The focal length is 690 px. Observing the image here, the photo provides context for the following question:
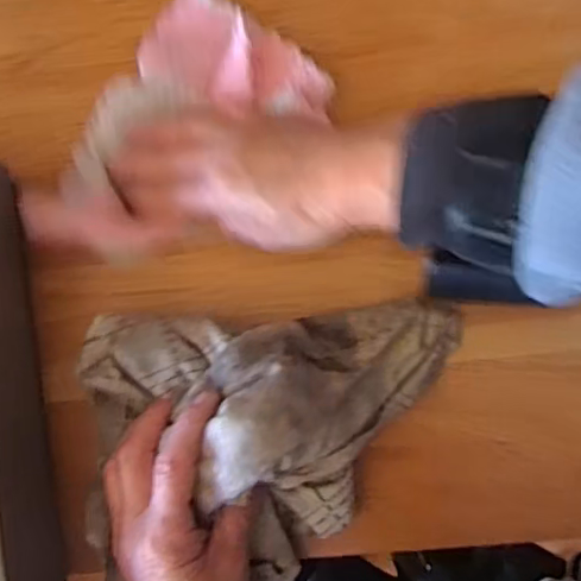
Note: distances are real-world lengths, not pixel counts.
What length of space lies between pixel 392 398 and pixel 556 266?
0.412ft

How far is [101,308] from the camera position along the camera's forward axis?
383mm

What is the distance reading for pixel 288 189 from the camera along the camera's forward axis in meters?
0.331

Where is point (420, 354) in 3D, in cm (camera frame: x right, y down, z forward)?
(7.0, 3.5, 37.0)

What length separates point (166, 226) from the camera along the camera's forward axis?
381 mm

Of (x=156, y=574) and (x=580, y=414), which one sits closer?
(x=156, y=574)

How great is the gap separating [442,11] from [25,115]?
0.826 feet

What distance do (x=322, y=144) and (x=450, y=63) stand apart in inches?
4.73

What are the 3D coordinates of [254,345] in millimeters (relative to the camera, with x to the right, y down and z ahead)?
(-18, 27, 341)

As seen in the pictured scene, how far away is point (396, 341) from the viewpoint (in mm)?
371

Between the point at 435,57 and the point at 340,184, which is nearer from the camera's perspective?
the point at 340,184

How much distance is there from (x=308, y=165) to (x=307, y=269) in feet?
0.247

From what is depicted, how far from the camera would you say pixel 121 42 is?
1.382 ft

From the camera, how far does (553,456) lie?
370mm

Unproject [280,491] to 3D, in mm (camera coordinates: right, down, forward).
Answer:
(-5, 105, 352)

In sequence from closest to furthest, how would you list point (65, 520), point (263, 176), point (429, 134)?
point (429, 134), point (263, 176), point (65, 520)

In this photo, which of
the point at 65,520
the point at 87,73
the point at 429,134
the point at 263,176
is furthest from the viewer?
the point at 87,73

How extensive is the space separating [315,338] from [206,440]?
0.081 m

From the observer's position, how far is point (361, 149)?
0.315 m

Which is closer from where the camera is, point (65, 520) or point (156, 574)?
point (156, 574)

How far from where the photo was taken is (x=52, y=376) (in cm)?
38.7

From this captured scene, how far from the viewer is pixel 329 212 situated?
324mm

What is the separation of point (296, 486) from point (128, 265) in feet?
0.500
